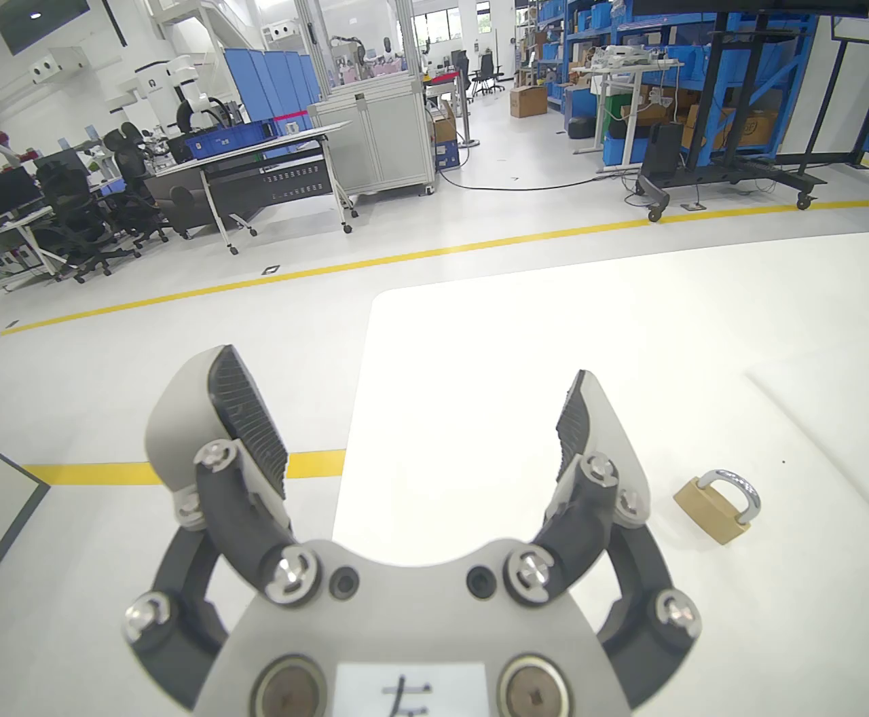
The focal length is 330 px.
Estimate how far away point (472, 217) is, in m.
2.48
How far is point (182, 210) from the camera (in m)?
3.23
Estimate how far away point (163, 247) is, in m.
3.39
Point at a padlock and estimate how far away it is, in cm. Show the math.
Pixel: (717, 508)
Edge pixels: (696, 477), (747, 528)
Apparent span = sqrt((747 - 696)^2 + (528 - 477)^2) = 72 px
Actual span: about 4.5 cm
Depth = focal length * actual span / apparent span = 330 * 4.5 / 72 = 20.6 cm
